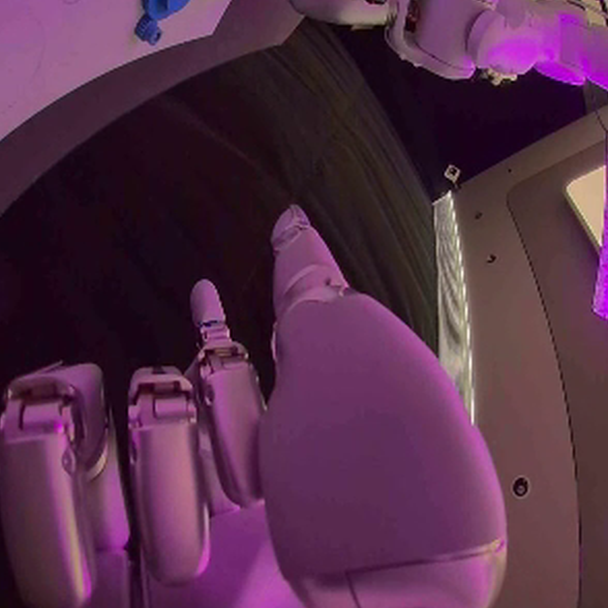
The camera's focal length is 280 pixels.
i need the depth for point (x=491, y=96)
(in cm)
approx. 203.5 cm

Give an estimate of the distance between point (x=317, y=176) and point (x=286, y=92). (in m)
approx. 0.378 m

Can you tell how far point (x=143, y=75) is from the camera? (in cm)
approx. 27.8 cm

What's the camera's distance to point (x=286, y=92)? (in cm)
approx. 117.8 cm

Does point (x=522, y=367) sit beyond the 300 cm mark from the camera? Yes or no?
no

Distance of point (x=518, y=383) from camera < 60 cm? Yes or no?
no

